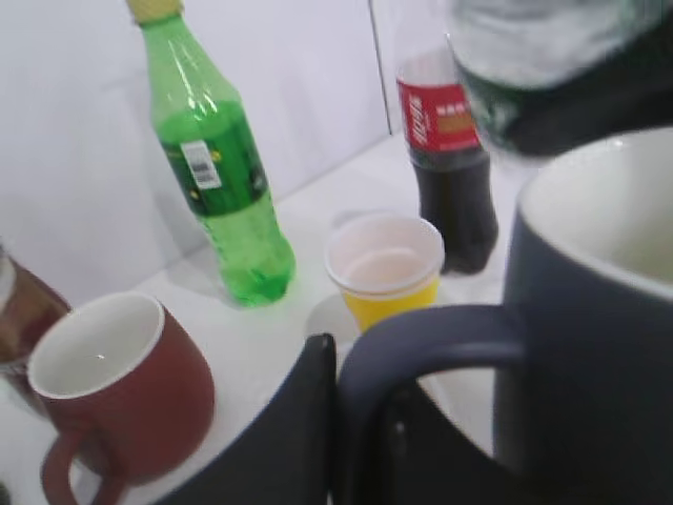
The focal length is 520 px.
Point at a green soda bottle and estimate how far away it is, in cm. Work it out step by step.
Position in the image: (221, 179)
Opposite edges: (168, 162), (252, 133)
Size in the image = sqrt((252 - 168)**2 + (162 - 133)**2) = 89 px
Physical size ~ 5.8 cm
Depth = focal length * physical size / size in the image = 520 * 5.8 / 89 = 33.9 cm
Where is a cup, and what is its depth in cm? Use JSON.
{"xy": [598, 316], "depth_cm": 7.1}
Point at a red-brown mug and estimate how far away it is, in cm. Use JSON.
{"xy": [116, 388], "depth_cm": 27.2}
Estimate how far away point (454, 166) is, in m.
0.33
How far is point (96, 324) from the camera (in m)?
0.33
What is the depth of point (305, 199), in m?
0.54
